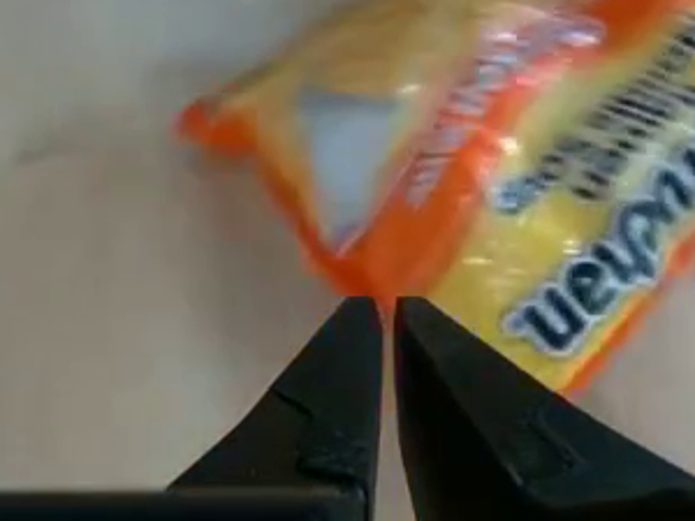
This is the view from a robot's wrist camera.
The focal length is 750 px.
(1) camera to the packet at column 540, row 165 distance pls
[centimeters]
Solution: About 15.5 centimeters
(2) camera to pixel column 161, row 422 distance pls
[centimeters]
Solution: About 17.8 centimeters
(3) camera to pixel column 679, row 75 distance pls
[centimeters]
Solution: About 16.3 centimeters
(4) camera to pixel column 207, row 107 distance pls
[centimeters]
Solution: About 19.6 centimeters
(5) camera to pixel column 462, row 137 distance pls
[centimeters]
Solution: About 15.9 centimeters
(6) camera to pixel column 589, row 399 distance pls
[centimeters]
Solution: About 17.6 centimeters
